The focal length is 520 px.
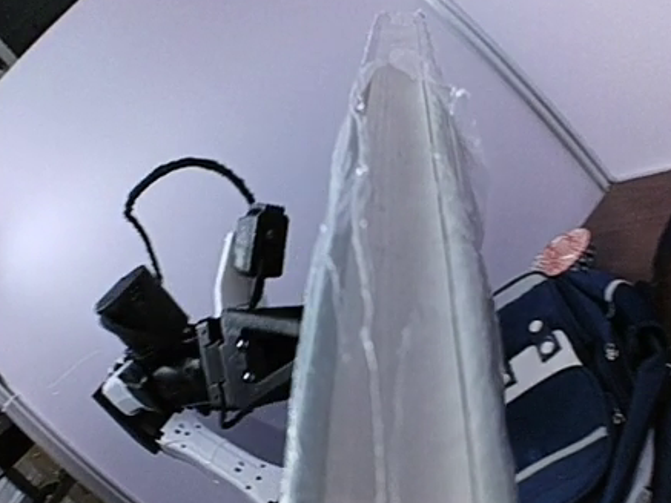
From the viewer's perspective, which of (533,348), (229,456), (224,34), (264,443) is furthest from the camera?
(224,34)

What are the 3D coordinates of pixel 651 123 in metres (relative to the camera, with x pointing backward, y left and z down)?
(-0.724, -0.507, -0.221)

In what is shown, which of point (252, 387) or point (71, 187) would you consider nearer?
point (252, 387)

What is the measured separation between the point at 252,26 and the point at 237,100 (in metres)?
0.140

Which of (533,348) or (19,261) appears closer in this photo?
(533,348)

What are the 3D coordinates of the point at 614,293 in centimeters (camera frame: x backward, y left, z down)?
(-46.7, -27.8, 3.9)

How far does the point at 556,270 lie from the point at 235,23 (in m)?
0.671

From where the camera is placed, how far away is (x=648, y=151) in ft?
2.537

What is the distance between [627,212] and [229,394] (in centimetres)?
70.2

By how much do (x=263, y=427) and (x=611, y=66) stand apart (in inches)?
30.50

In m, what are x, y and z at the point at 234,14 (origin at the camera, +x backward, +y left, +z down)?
(-0.833, 0.183, -0.410)

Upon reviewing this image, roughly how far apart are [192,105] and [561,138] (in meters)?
0.675

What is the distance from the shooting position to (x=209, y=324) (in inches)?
13.82

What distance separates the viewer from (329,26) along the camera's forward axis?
34.00 inches

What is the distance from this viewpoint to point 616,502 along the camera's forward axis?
28.8 cm

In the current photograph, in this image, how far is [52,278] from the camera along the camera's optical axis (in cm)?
75.2

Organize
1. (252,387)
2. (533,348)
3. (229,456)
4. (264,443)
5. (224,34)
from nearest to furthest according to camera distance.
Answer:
1. (252,387)
2. (533,348)
3. (229,456)
4. (264,443)
5. (224,34)

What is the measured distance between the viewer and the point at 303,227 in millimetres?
820

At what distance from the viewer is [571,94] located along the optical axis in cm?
84.0

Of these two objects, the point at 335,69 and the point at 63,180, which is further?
the point at 335,69

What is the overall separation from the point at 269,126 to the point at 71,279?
0.400 meters

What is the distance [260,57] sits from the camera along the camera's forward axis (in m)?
0.836

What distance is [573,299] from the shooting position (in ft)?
1.744
